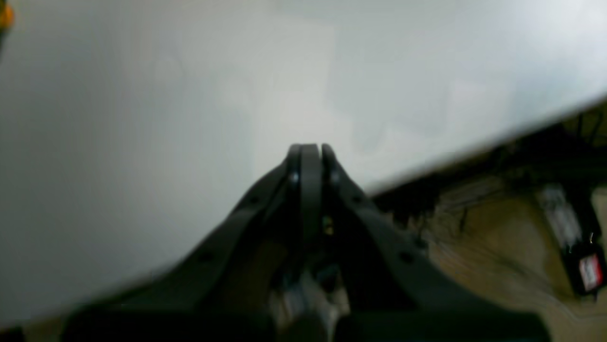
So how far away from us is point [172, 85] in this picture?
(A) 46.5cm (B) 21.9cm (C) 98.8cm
(B) 21.9cm
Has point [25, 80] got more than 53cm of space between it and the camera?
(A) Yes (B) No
(B) No
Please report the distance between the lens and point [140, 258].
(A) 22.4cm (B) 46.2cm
(A) 22.4cm
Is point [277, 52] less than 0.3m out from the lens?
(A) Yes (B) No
(A) Yes
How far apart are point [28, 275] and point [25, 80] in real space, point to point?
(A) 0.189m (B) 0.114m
(A) 0.189m
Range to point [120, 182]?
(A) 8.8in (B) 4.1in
(A) 8.8in
